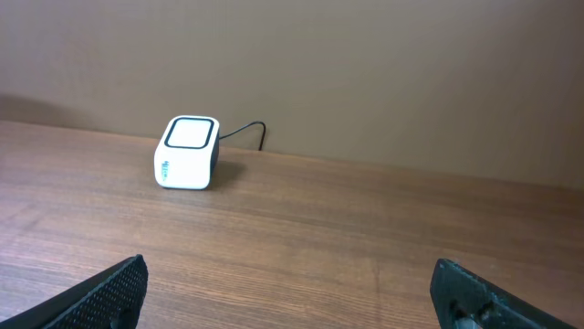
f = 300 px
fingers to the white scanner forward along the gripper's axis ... 36.3 cm
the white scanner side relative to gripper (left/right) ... Left
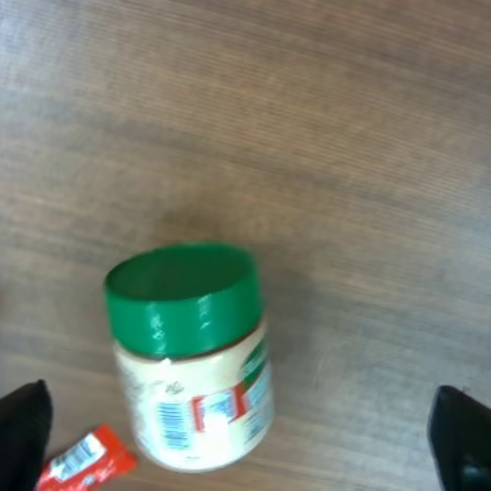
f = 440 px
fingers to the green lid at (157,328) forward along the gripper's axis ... 6.4 cm
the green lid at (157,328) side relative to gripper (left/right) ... Left
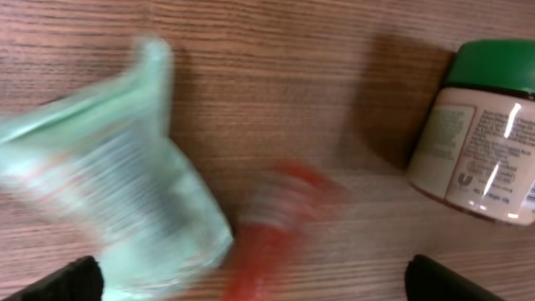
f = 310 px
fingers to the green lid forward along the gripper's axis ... 7.6 cm
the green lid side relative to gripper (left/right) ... Right
